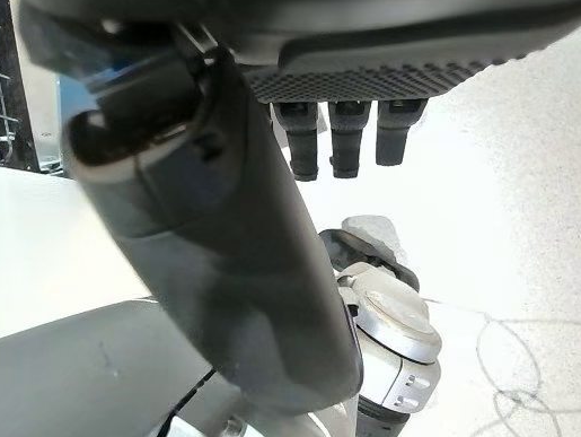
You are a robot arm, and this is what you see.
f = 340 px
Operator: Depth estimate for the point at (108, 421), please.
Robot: approximately 8.9 cm
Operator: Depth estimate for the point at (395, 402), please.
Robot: approximately 26.6 cm
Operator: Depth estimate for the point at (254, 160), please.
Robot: approximately 5.7 cm
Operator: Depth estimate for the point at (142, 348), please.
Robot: approximately 11.9 cm
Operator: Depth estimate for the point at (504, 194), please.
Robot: approximately 58.3 cm
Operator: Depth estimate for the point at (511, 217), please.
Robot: approximately 57.6 cm
